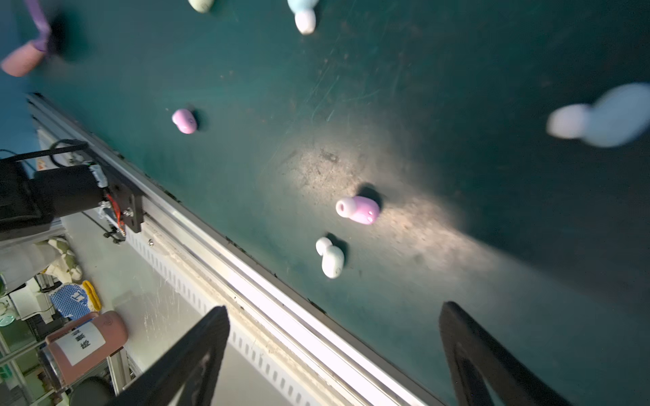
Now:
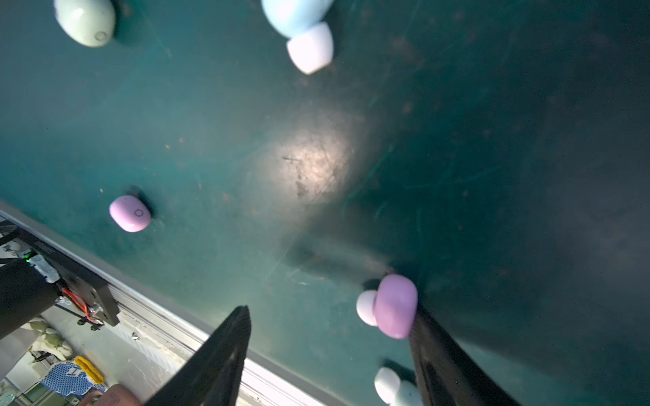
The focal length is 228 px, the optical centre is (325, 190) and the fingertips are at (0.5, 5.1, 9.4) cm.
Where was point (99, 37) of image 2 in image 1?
[203, 6]
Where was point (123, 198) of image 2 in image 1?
[182, 110]
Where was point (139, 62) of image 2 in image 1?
[219, 24]
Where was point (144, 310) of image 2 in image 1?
[165, 218]
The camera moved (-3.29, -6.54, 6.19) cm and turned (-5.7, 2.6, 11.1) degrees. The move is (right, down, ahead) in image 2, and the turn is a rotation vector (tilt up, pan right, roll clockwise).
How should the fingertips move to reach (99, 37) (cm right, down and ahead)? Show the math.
Same point in image 1: (203, 6)
Lens distortion: small, but non-square pixels can throw off triangulation
Estimated depth ≈ 8.9 cm
Right of the camera ≈ -8.9 cm
Down from the camera ≈ -5.6 cm
Offset = (right, down, depth) - fingertips = (-8.9, -5.6, 8.9) - (0.5, 5.1, 9.4) = (-9.4, -10.7, -0.5) cm
Is that point where the fingertips would close? no
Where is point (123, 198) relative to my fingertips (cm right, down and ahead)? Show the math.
Same point in image 1: (182, 110)
Lens distortion: small, but non-square pixels can throw off triangulation
Estimated depth ≈ 13.1 cm
Right of the camera = (x - centre x) · depth / focal length = (123 - 325) · 13.1 / 228 = -11.6 cm
Down from the camera = (y - centre y) · depth / focal length = (198 - 190) · 13.1 / 228 = 0.5 cm
Offset = (right, down, depth) - fingertips = (-11.6, 0.5, 13.1) - (0.5, 5.1, 9.4) = (-12.1, -4.6, 3.7) cm
Is that point where the fingertips would close? no
